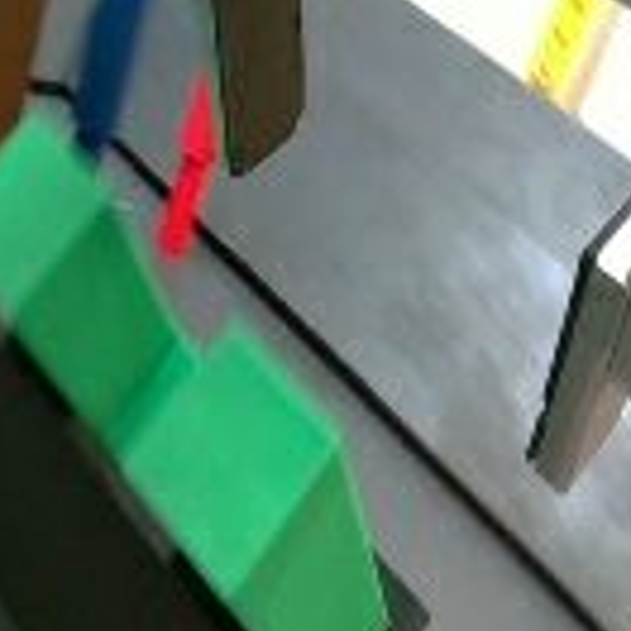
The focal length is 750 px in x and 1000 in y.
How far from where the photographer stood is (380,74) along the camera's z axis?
20.05 inches

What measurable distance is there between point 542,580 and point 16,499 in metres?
0.255

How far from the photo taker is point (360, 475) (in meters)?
0.346

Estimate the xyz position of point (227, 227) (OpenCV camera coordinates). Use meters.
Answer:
(-0.053, -0.039, 0.467)

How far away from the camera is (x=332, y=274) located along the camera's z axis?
0.442 m

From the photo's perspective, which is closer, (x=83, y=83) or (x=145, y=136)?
(x=83, y=83)

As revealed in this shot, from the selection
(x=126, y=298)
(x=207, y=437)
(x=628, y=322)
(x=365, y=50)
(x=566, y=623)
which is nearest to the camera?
(x=628, y=322)

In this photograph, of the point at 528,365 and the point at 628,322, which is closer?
the point at 628,322

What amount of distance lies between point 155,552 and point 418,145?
34.9 centimetres

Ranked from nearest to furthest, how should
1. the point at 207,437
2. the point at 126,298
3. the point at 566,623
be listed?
the point at 207,437 → the point at 126,298 → the point at 566,623

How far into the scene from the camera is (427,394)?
39.9 centimetres

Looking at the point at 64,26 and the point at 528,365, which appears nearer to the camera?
the point at 528,365

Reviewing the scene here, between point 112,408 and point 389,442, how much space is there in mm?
215

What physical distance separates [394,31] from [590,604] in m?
0.317

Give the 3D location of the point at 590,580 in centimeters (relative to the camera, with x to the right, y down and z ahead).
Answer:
(13.1, 9.5, 34.4)

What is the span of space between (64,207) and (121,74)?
0.653 ft

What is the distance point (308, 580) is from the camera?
152mm

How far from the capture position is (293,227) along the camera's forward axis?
18.14 inches

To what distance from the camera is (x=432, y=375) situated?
1.325 feet

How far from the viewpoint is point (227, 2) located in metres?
0.144

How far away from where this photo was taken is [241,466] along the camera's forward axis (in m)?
0.136

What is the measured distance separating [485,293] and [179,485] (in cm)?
31.2

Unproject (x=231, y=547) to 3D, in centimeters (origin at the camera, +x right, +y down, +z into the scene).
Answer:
(-1.5, 3.1, 13.1)
